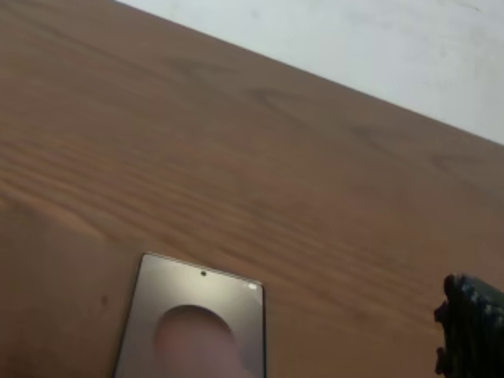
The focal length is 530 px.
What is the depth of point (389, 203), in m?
0.454
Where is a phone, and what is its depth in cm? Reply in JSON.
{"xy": [192, 352], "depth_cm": 27.3}
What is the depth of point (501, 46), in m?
0.594
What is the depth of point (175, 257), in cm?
32.2
